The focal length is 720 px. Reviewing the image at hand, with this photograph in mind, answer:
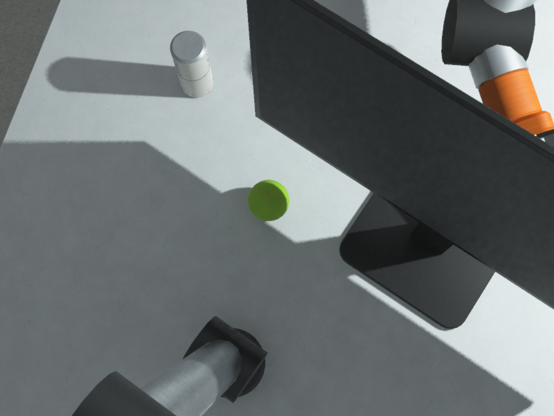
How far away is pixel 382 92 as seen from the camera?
0.720m

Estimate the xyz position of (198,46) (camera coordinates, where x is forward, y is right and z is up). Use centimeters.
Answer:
(105.5, -11.5, 23.6)

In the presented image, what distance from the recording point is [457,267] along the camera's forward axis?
1101mm

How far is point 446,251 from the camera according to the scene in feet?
3.632

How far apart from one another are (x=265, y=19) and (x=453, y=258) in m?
0.535

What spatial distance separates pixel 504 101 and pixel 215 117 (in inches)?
17.81

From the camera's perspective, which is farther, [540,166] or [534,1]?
[534,1]

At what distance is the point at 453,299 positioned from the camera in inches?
42.87

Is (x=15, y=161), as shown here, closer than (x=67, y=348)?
No

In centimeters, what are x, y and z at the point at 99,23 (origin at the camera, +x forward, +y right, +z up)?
(121.1, -29.8, 31.0)

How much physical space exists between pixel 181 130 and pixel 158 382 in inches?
22.91

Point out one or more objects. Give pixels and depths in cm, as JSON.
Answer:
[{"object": "monitor", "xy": [408, 161], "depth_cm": 83.2}, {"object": "can", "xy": [192, 63], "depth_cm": 105.4}]

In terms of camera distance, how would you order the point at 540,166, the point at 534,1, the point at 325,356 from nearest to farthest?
the point at 540,166
the point at 534,1
the point at 325,356

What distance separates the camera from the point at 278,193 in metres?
1.082

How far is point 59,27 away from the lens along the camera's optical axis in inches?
47.62

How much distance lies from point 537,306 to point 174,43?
2.207ft

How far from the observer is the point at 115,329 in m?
1.087

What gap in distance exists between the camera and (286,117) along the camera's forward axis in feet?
3.150
